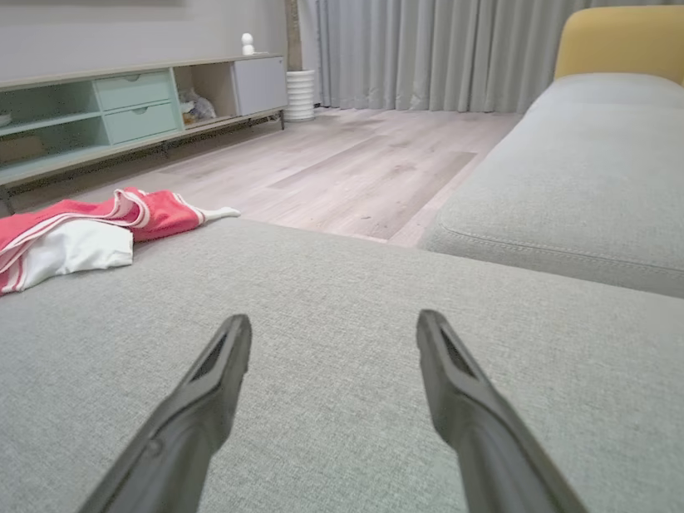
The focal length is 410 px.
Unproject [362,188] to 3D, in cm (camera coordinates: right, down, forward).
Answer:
(8.8, -28.8, 179.1)

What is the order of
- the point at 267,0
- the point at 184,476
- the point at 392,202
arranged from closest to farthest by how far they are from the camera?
the point at 184,476
the point at 392,202
the point at 267,0

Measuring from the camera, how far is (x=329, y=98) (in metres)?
3.961

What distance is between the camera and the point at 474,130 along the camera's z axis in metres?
2.791

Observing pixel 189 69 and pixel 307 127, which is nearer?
pixel 189 69

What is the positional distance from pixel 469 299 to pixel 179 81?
2.698m

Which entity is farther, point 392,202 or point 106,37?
point 106,37

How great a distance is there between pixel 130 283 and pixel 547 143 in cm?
75.6

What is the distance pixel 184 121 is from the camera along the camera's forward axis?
7.877 feet

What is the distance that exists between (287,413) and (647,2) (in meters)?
3.605

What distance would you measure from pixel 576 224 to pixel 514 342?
12.24 inches

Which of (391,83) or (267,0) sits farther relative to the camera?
(391,83)

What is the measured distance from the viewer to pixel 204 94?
269.5cm

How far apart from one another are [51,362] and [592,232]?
0.541 metres

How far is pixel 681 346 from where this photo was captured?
24.8 cm

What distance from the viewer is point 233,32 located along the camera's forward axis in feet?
9.427

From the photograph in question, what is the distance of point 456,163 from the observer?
2.065 meters

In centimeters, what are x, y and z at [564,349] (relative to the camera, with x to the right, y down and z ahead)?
(13.3, 5.6, 24.4)

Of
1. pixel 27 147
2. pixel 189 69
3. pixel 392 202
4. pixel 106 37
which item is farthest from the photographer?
pixel 189 69

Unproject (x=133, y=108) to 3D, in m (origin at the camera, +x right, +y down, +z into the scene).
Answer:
(-1.014, -0.718, 2.017)

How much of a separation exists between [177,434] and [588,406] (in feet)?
0.679

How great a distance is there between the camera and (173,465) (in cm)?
6.4

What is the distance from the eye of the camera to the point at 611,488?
6.40 inches
